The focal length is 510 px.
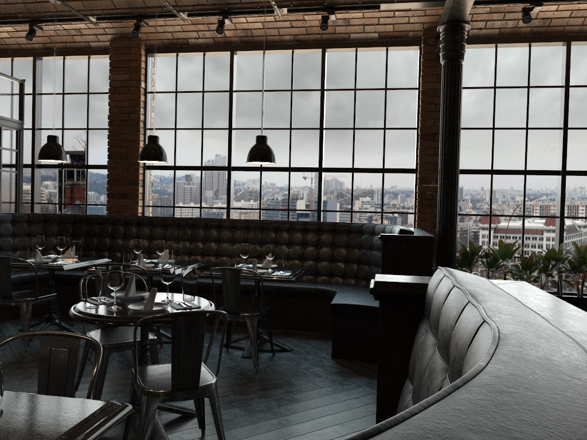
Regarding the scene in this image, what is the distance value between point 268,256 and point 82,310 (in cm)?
220

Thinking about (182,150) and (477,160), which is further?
(182,150)

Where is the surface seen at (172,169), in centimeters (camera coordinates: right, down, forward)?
(-166, -69, 701)

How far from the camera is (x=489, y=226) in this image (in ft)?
20.7

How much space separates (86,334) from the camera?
345 centimetres

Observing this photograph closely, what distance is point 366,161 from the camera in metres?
6.57

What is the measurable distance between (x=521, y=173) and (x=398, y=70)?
2.00m

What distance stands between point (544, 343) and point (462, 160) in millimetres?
6062

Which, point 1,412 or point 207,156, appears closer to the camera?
point 1,412

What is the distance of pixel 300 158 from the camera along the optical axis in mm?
6716

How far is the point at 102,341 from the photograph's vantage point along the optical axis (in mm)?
3306

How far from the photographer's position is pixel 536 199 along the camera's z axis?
6.22 m

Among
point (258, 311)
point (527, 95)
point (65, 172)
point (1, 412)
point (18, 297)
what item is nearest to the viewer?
point (1, 412)

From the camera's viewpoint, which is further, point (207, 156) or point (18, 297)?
point (207, 156)

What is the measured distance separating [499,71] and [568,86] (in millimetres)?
811

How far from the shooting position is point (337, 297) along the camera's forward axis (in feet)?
16.1

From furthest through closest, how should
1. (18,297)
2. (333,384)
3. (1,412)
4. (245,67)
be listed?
(245,67) → (18,297) → (333,384) → (1,412)

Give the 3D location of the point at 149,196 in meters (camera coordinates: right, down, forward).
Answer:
(-2.00, -0.32, 7.09)

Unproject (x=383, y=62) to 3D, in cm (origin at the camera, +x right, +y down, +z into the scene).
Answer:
(116, -202, 651)

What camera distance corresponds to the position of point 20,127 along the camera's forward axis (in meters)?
7.18

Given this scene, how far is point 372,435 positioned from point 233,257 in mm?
4666

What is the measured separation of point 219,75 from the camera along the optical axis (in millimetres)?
6887

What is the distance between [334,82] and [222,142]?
1688mm
